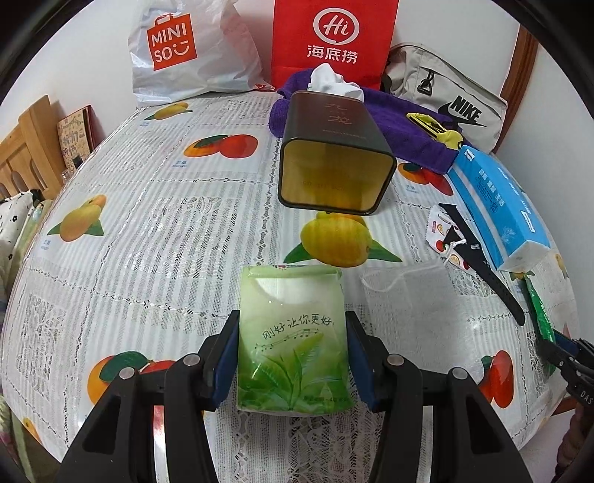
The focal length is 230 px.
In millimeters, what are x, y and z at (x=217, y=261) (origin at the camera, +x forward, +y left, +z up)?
(144, 50, -2)

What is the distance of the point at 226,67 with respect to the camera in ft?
0.89

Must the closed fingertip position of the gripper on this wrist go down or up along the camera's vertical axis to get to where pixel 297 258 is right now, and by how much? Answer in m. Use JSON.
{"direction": "up", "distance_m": 0.035}

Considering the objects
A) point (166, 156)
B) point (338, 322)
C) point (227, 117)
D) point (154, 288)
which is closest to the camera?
point (338, 322)

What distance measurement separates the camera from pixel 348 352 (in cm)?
9.8

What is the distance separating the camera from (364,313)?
13.5 centimetres

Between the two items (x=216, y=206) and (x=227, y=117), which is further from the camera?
(x=227, y=117)

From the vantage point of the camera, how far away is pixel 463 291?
0.15 metres

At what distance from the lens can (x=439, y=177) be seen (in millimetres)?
242

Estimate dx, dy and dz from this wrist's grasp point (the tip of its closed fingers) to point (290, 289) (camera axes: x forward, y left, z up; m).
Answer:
(-0.024, 0.001, 0.020)

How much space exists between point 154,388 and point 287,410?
0.06m

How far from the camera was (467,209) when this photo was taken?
0.717 ft

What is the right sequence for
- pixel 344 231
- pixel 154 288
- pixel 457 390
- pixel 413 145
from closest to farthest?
pixel 457 390 → pixel 154 288 → pixel 344 231 → pixel 413 145

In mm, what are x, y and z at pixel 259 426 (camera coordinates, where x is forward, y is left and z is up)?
(94, 17, -87)

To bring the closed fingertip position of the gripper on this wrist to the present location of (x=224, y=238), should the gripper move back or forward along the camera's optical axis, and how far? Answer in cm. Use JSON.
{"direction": "forward", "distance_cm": 2.5}

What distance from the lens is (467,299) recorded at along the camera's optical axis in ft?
0.48

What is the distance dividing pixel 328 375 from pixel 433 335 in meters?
0.09

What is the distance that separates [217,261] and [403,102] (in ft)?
1.50

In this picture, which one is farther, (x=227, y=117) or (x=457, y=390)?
(x=227, y=117)

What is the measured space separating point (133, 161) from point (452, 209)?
0.38 meters

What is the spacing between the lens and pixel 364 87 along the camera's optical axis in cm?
33.1

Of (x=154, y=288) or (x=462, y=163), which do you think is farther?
(x=462, y=163)

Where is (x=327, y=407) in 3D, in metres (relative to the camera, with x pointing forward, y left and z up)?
(0.086, -0.015, -0.067)

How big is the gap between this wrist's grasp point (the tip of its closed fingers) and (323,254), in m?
0.05

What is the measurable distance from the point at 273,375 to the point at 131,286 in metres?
0.11

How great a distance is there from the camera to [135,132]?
244 millimetres

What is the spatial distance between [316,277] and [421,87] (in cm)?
48.2
